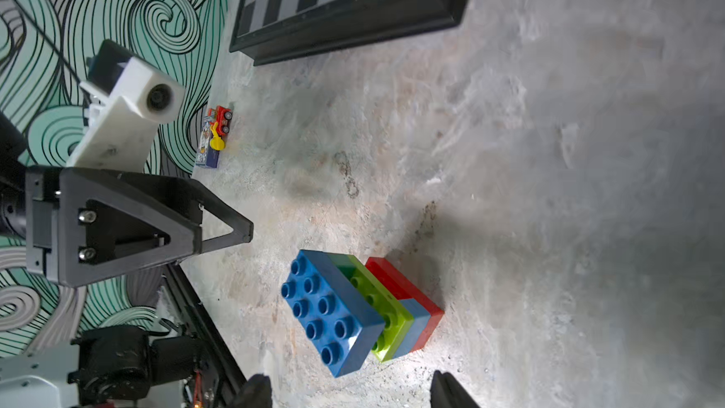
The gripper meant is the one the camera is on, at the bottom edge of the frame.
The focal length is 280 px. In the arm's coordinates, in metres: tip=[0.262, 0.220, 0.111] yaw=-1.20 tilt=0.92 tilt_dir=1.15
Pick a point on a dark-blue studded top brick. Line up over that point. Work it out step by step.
Dark-blue studded top brick: pixel (341, 322)
Going straight down, the gripper lands at: (464, 337)
Gap right in the image ≈ -0.027 m
Gap up in the image ≈ 0.014 m
Image right, in the arm's axes = (cos(yaw), sin(yaw)) = (cos(-1.20), sin(-1.20)) = (0.362, -0.932)
Image up, in the arm's axes = (-sin(yaw), cos(yaw)) = (0.932, 0.362)
Move = gap right × image right + gap up × image up = -0.027 × (0.362, -0.932) + 0.014 × (0.932, 0.362) = (0.003, 0.030) m
Goal = tip + move = (0.262, 0.220) + (0.003, 0.030) = (0.265, 0.250) m
Length of the move = √(0.003² + 0.030²) = 0.030 m
Lined up before moving (within 0.02 m)? 0.030 ≥ 0.02, so no
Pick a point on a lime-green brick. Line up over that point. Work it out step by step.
Lime-green brick: pixel (396, 317)
Going straight down, the gripper lands at: (464, 337)
Gap right in the image ≈ -0.021 m
Gap up in the image ≈ 0.013 m
Image right, in the arm's axes = (cos(yaw), sin(yaw)) = (cos(-1.20), sin(-1.20)) = (0.362, -0.932)
Image up, in the arm's axes = (-sin(yaw), cos(yaw)) = (0.932, 0.362)
Move = gap right × image right + gap up × image up = -0.021 × (0.362, -0.932) + 0.013 × (0.932, 0.362) = (0.005, 0.024) m
Goal = tip + move = (0.262, 0.220) + (0.005, 0.024) = (0.267, 0.244) m
Length of the move = √(0.005² + 0.024²) = 0.025 m
Lined up before moving (within 0.02 m)? 0.025 ≥ 0.02, so no
